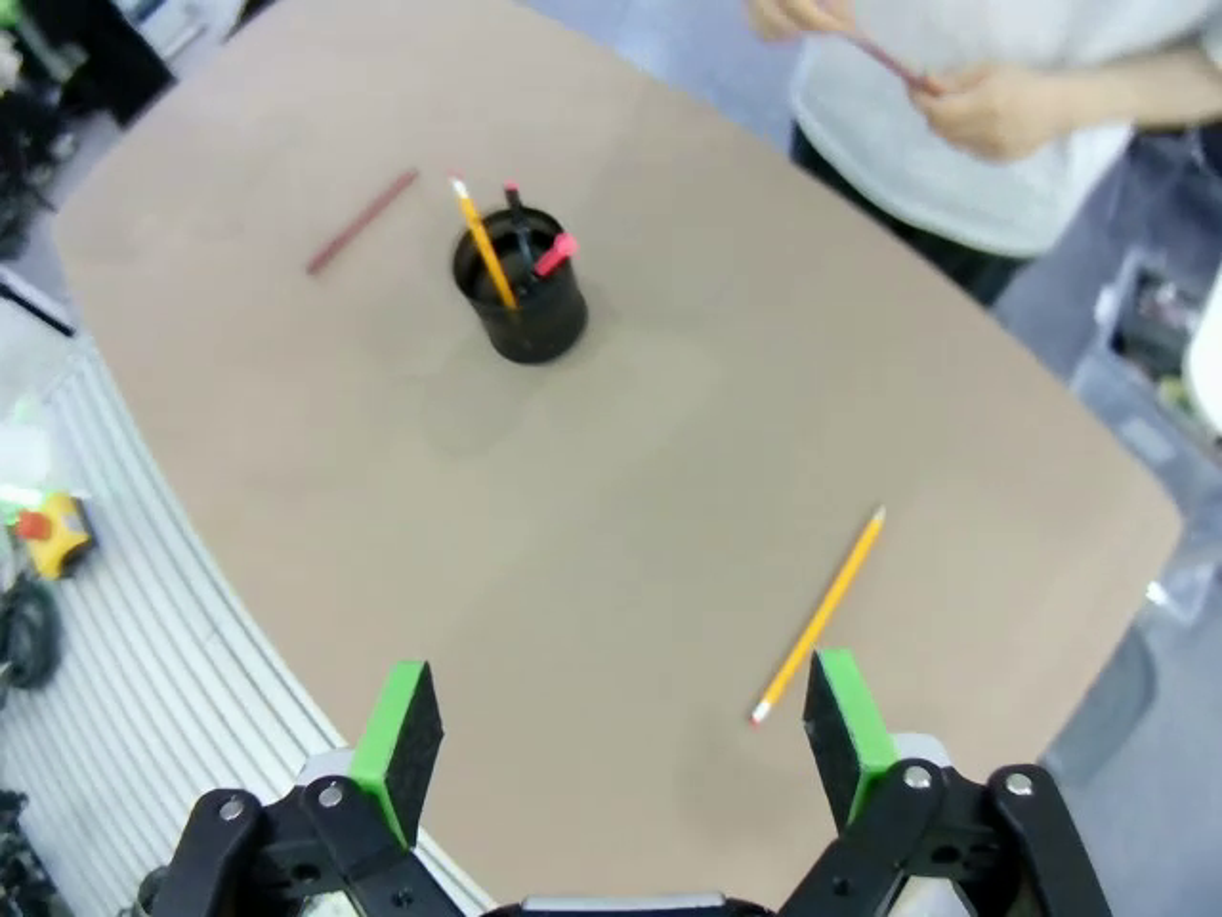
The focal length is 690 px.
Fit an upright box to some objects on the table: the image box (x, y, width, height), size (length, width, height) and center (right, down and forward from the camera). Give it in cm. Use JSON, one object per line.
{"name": "black pencil cup", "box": [453, 208, 135, 157], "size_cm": [9.2, 7.9, 9.2], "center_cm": [-6.4, -12.3, 50.5]}

